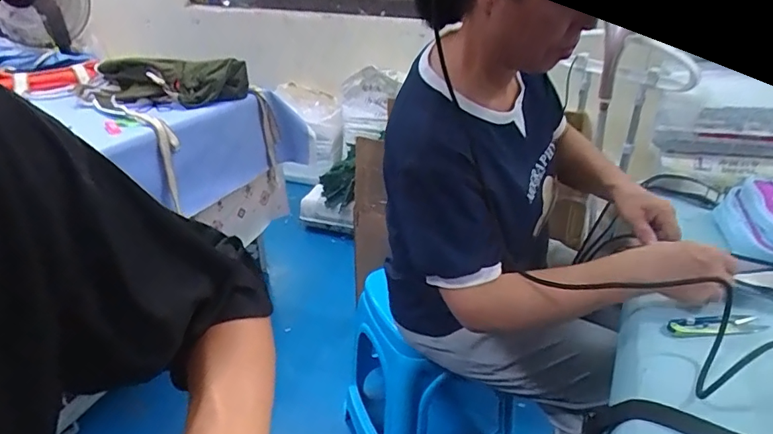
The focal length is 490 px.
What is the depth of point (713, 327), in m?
0.55
